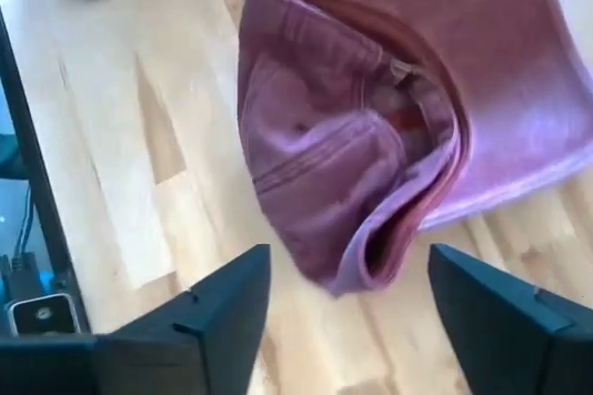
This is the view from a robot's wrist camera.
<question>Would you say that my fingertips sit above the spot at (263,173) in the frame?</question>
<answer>No.</answer>
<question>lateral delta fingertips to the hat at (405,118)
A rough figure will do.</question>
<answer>My estimate is 3cm right.</answer>
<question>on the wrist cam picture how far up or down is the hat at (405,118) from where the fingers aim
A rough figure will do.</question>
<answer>Around 3cm up, I think.</answer>
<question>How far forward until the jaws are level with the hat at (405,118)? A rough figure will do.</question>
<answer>About 10cm along the axis.</answer>
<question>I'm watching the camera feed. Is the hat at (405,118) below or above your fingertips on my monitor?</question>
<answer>In the picture, the hat at (405,118) is above the fingertips.</answer>
